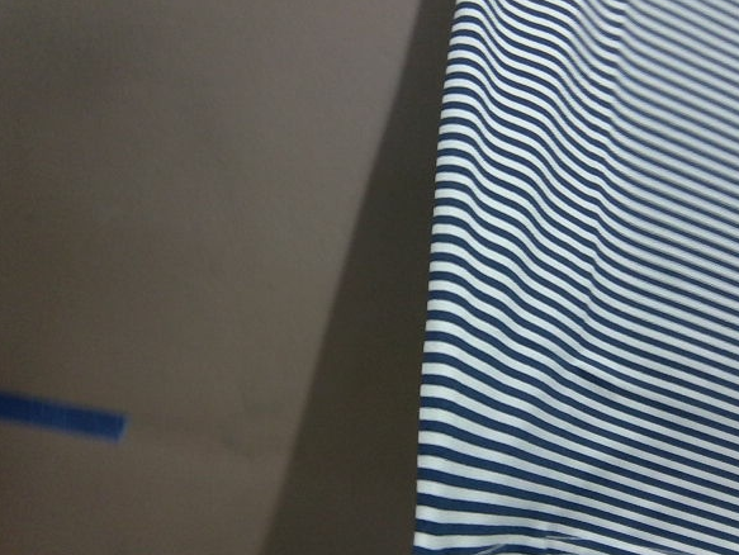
**Question:** Is the spot at pixel (735, 331) or the spot at pixel (109, 42) the nearer one?
**Answer:** spot at pixel (109, 42)

**Question:** What's the distance from my viewpoint to the spot at pixel (161, 504) in mm?
**Answer:** 194

**Question:** Does the spot at pixel (131, 280) fall at a range of less than 100mm from the camera? (yes/no)
**Answer:** no

**Question:** distance camera the spot at pixel (586, 420)
Use mm.
**Answer:** 221

**Question:** Estimate depth: the spot at pixel (89, 52). Use mm.
**Answer:** 211

